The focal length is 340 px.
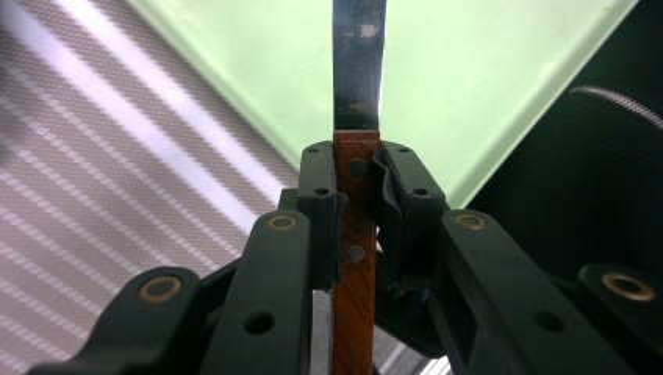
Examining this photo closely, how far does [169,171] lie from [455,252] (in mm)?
152

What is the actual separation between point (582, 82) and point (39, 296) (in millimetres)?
347

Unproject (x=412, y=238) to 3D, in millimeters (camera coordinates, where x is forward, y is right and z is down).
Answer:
(80, 19, 12)

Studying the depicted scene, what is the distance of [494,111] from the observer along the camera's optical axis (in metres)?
0.229

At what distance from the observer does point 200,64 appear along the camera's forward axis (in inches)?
6.47

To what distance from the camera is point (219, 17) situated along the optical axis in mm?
168

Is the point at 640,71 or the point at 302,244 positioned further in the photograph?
the point at 640,71

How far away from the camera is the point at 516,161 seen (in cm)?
24.3

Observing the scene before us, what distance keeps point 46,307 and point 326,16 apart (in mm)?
203

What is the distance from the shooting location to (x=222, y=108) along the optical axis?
0.178m

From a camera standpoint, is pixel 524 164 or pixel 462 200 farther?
pixel 524 164

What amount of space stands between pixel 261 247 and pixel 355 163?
1.64 inches

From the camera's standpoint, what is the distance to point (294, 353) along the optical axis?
4.7cm

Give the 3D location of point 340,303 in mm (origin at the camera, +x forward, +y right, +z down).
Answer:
(105, 3, 36)

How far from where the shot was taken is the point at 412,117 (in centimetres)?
21.0

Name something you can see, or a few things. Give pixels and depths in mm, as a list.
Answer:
- riveted handle (355, 258): 101 mm
- green tray (469, 71): 220 mm
- blade (358, 63): 97 mm

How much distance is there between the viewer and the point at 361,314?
4.19 inches

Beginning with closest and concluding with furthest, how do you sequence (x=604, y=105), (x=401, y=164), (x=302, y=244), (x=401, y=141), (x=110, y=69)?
(x=302, y=244) → (x=401, y=164) → (x=110, y=69) → (x=401, y=141) → (x=604, y=105)
